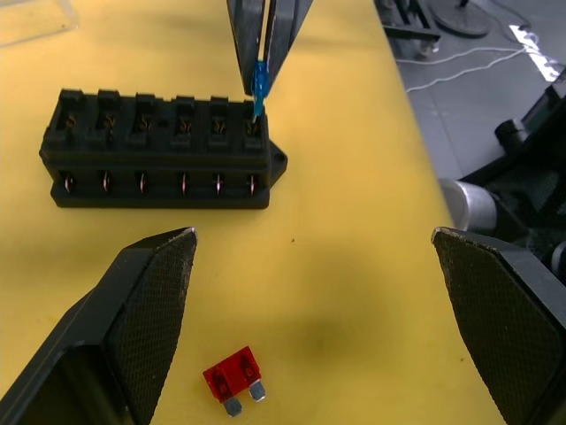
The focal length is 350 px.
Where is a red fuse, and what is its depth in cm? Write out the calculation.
Position in the image: (234, 382)
Edge pixels: (215, 396), (259, 370)
Size in the image = sqrt((259 - 215)^2 + (396 - 370)^2) = 51 px
Actual size: about 1.7 cm
Depth = focal length * actual size / size in the image = 350 * 1.7 / 51 = 11.7 cm
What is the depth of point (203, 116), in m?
0.154
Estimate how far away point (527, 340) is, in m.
0.063
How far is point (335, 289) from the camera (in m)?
0.148
